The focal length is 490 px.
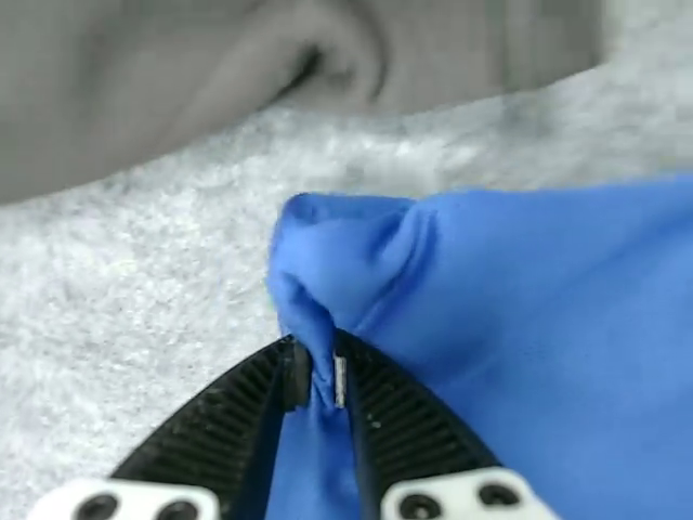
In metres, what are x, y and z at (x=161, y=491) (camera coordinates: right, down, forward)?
(-0.026, 0.035, 0.073)

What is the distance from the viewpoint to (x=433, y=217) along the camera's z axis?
103 millimetres

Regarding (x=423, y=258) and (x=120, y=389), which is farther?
(x=120, y=389)

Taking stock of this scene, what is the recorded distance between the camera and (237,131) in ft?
0.40

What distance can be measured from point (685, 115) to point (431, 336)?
0.08 metres

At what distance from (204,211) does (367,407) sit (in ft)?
0.22

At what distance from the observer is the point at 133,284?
0.13m

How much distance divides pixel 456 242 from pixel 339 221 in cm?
2.5

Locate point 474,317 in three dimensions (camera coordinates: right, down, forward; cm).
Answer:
(3.2, 1.5, 11.4)

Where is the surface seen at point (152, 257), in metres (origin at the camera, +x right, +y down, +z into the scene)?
(-0.049, 0.001, 0.131)

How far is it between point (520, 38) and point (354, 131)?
43 mm

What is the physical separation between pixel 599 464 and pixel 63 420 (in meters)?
0.15

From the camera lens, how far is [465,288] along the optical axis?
0.363 feet

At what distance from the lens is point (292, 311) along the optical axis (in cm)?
11.2

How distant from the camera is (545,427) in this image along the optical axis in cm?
12.3

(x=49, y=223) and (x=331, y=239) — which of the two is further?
(x=49, y=223)

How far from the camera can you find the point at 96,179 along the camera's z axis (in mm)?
124

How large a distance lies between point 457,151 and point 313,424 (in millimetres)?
75

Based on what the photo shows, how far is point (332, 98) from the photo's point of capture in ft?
0.38

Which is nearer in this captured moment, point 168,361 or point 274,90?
point 274,90

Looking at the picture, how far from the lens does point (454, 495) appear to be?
0.236 feet
